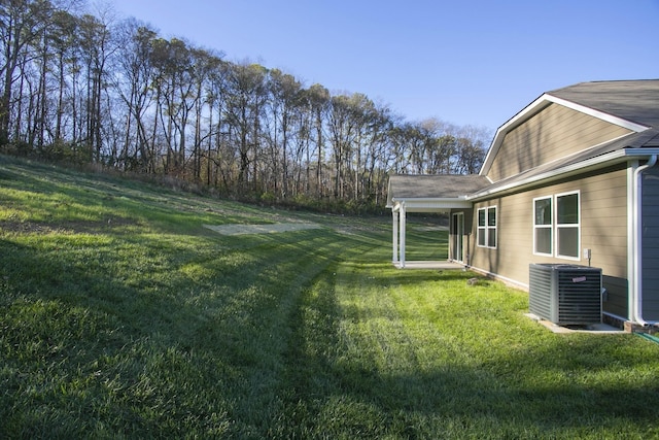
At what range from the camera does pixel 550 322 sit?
526 cm

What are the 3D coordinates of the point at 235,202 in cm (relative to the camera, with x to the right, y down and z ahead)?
(-697, -129, 2592)

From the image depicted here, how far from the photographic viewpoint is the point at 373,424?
2.70 m

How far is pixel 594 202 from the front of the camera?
18.5ft

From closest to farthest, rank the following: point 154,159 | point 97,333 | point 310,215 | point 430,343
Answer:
point 97,333 < point 430,343 < point 310,215 < point 154,159

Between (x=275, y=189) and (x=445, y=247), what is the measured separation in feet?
77.4

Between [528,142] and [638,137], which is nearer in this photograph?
[638,137]

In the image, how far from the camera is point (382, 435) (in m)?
2.56

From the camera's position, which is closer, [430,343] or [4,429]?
[4,429]

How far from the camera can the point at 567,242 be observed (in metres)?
6.46

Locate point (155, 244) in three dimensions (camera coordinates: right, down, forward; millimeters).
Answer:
(-3411, 486, 6891)

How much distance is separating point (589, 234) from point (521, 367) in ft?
10.9

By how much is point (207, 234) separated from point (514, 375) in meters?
8.26

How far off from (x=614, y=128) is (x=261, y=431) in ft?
23.8

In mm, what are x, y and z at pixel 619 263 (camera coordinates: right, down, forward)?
(4231, 631, 5117)

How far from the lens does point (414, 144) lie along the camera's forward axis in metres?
47.2

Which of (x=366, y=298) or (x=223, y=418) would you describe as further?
(x=366, y=298)

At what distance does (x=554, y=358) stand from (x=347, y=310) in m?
3.03

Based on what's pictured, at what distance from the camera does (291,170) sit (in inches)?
1686

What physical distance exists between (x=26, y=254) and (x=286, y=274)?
4813 mm

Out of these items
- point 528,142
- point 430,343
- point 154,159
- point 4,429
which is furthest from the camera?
point 154,159

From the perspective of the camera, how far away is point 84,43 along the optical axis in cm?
2884

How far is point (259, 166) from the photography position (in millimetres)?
39312
